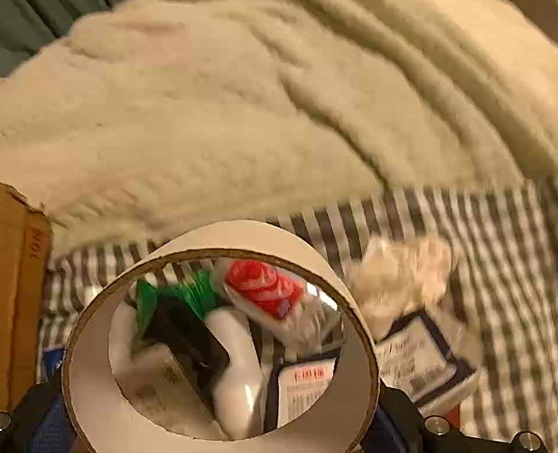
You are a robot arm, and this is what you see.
[request] how far past the spot at pixel (426,332) is the spot at pixel (191,76), depth-wise
[cm]
[reply] 19.0
[request] Along the viewing direction, how far away is the spot at pixel (308,89)? [cm]
[reply] 33.5
[request] Say the depth of the spot at pixel (399,141). [cm]
[reply] 30.1
[request] What's the distance from my viewpoint to the spot at pixel (66,9)? [cm]
[reply] 162.1
[request] How much more remote from the camera is the spot at pixel (155,85) than the spot at pixel (422,344)? [cm]
[reply] 20.6
[request] Quick check: how far is the spot at pixel (308,89) from the spot at pixel (155,85)? [cm]
[reply] 19.4
